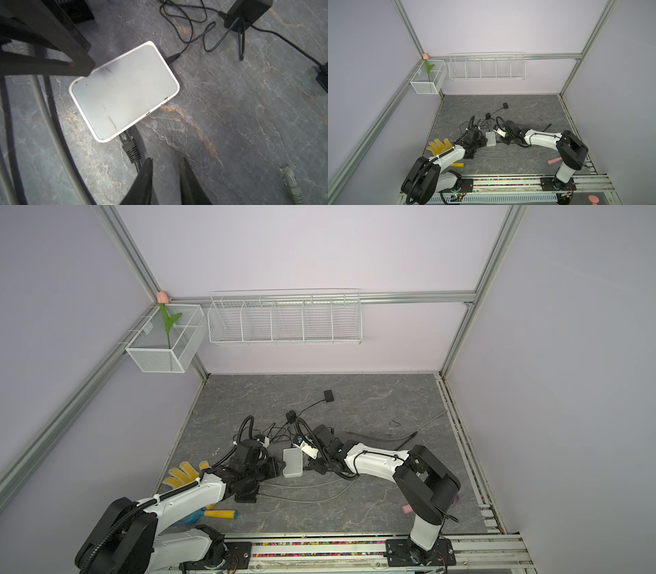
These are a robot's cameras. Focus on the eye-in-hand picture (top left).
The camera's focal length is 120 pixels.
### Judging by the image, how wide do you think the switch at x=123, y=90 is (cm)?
7.0

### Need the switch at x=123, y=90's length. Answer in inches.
4.1

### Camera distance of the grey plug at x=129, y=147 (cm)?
12.9

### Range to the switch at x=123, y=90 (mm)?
124

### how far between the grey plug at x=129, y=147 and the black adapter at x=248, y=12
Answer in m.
0.225

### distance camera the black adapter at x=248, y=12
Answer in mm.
157

